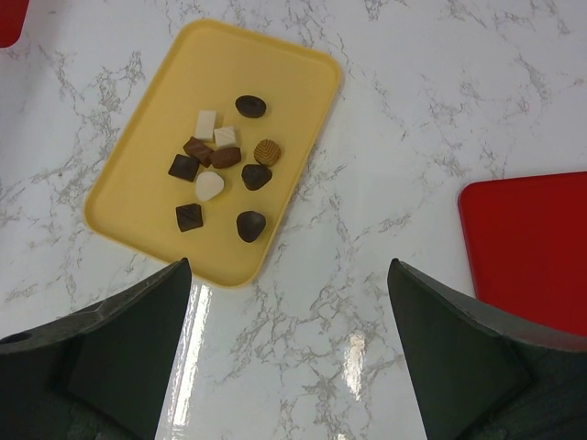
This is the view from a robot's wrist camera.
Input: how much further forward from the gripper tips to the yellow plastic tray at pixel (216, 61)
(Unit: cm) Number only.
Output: 37.3
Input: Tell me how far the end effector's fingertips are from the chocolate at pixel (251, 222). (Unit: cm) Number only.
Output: 23.5
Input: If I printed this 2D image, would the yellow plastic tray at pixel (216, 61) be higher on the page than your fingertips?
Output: yes
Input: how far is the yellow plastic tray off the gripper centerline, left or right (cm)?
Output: left by 9.2
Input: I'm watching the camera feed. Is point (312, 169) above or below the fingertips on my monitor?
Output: above
